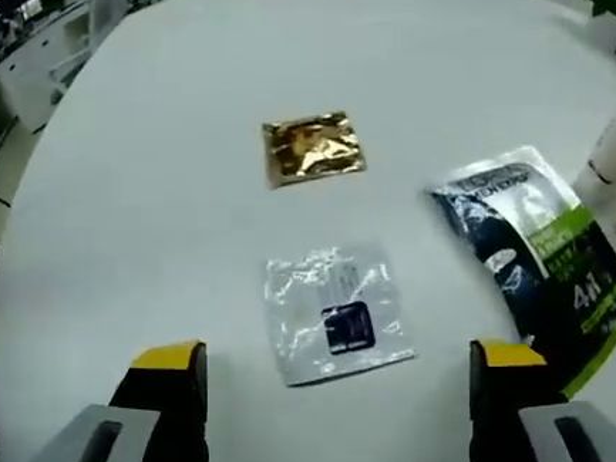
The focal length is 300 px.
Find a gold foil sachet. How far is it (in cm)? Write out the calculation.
Position in the image: (317, 147)
Endpoints: (268, 156), (357, 141)
Apparent size = sqrt((357 - 268)^2 + (156 - 141)^2) = 90 px
Physical size ≈ 6.2 cm
Distance = focal length * physical size / apparent size = 300 * 6.2 / 90 = 20.7 cm
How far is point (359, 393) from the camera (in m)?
0.12
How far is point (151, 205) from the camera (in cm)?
17.5
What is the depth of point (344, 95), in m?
0.24
